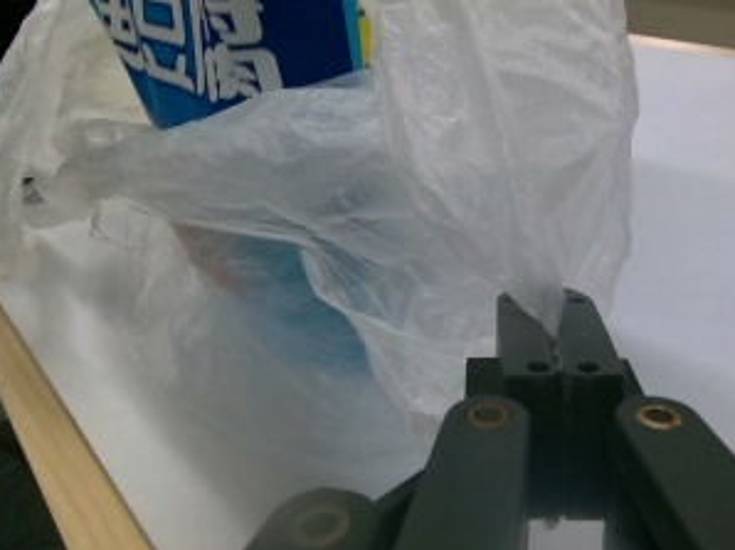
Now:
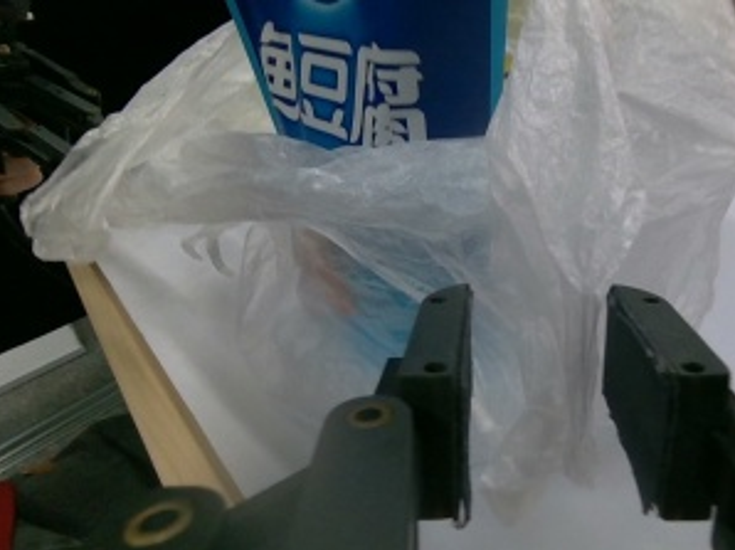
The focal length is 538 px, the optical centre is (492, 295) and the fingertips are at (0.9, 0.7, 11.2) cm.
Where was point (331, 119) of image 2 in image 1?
[175, 67]
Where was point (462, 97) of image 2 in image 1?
[314, 32]
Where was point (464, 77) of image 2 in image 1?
[310, 7]
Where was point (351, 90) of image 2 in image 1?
[188, 28]
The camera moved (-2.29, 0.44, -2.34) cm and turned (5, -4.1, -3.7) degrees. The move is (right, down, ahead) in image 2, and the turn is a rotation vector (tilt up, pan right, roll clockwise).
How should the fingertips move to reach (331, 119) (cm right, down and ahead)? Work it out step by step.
Same point in image 1: (175, 67)
Lens distortion: small
With the camera's turn undone = (175, 67) rotated by (-5, 4.1, 3.7) degrees = (247, 110)
Shift in x = 247 - 331 = -84 px
Pixels from centre = 247 - 492 = -245 px
Depth = (focal length * move right - pixels from centre * move ahead) / shift = (538 * (-2.29) - (-245) * (-2.34)) / (-84) = (-1232.02 - 573.3) / (-84) = -1805.32 / (-84) = 21.5 cm
Right of the camera = (x - centre x) * depth / focal length = (331 - 492) * 21.5 / 538 = -6.4 cm
Down from the camera = (y - centre y) * depth / focal length = (119 - 295) * 21.5 / 538 = -7.0 cm
Offset = (right, down, depth) - fingertips = (-6.4, -7.0, 21.5) - (0.9, 0.7, 11.2) = (-7.3, -7.7, 10.3) cm
If I closed now, would that point be between the fingertips? no
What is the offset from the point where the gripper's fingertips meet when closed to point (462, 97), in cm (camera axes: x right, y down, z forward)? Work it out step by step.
Same point in image 1: (314, 32)
Lens distortion: small
With the camera's turn undone = (314, 32) rotated by (-5, 4.1, 3.7) degrees = (376, 83)
Shift in x = 376 - 462 = -86 px
Pixels from centre = 376 - 492 = -116 px
Depth = (focal length * move right - pixels from centre * move ahead) / shift = (538 * (-2.29) - (-116) * (-2.34)) / (-86) = (-1232.02 - 271.44) / (-86) = -1503.46 / (-86) = 17.5 cm
Right of the camera = (x - centre x) * depth / focal length = (462 - 492) * 17.5 / 538 = -1.0 cm
Down from the camera = (y - centre y) * depth / focal length = (97 - 295) * 17.5 / 538 = -6.4 cm
Offset = (right, down, depth) - fingertips = (-1.0, -6.4, 17.5) - (0.9, 0.7, 11.2) = (-1.9, -7.1, 6.3) cm
If I closed now, would that point be between the fingertips? no
